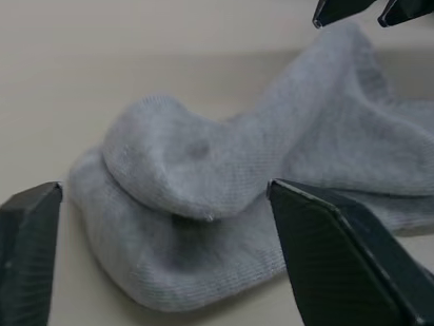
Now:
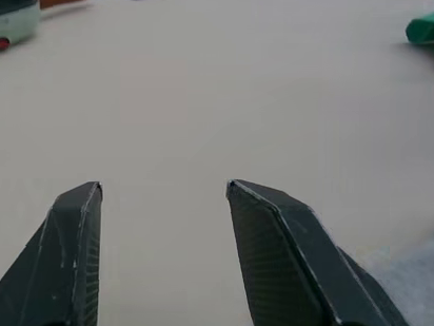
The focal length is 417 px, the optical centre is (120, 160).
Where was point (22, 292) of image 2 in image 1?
on the gripper
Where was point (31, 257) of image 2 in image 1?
on the gripper
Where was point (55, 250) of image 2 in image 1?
on the gripper
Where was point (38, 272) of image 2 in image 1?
on the gripper
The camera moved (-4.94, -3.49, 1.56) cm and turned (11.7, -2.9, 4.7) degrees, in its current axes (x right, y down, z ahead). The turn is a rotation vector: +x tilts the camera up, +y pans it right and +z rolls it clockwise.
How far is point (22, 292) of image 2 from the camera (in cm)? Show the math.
In image 1: it moves with the camera, so can't triangulate
Depth by eye ~ 6.3 cm
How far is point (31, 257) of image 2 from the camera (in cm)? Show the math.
In image 1: it moves with the camera, so can't triangulate
Depth by eye ~ 6.8 cm
